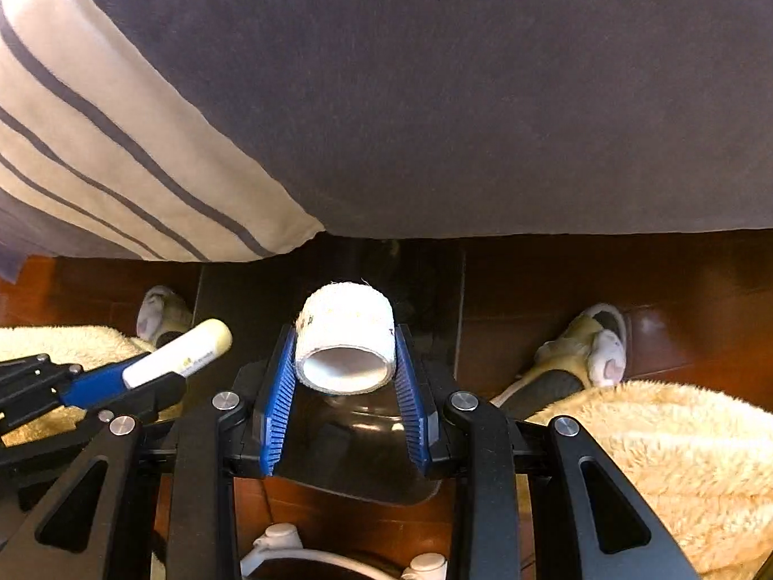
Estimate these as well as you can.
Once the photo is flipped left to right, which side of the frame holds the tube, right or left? Right
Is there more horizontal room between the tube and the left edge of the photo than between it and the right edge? No
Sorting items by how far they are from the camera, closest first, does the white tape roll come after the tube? No
